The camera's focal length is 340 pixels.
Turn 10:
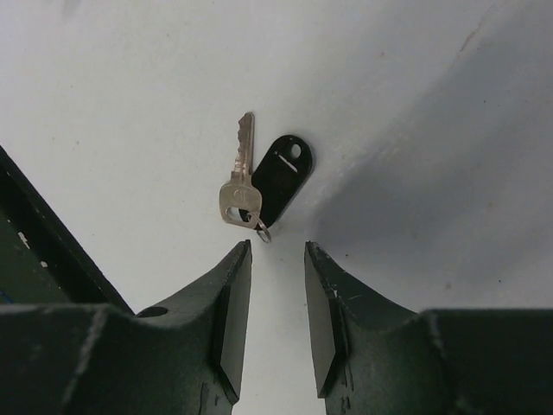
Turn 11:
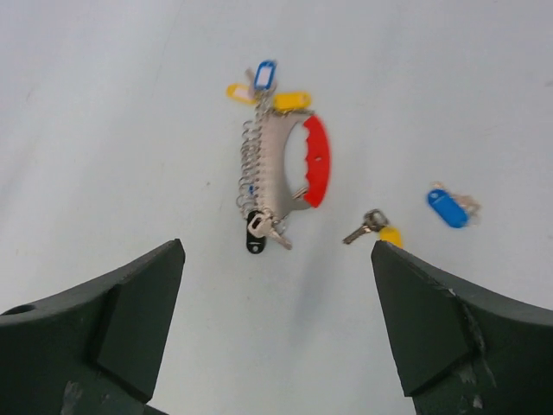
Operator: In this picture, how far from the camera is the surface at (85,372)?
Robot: 7.6 centimeters.
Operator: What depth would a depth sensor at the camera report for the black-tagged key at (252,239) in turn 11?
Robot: 38.5 centimeters.
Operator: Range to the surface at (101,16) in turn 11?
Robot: 54.8 centimeters.
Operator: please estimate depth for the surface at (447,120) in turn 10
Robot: 12.4 centimeters.
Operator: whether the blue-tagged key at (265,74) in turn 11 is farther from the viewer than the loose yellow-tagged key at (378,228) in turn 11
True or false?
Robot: True.
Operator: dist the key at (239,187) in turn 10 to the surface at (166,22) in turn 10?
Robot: 9.0 centimeters.
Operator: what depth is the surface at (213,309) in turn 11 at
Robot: 37.1 centimeters.
